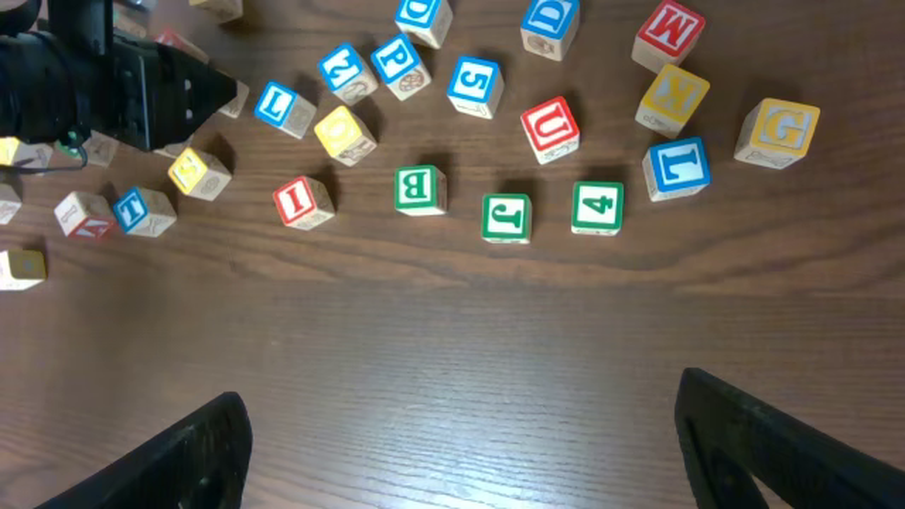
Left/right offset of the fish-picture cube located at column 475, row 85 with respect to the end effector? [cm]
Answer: 1.7cm right
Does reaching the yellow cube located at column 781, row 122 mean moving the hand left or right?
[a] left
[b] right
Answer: b
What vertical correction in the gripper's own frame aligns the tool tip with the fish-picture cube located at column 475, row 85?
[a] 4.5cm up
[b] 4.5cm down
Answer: a
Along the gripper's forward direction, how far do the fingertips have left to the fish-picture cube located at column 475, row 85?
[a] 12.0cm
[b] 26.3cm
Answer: b
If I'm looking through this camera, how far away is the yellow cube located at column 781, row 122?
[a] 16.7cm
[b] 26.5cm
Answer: b
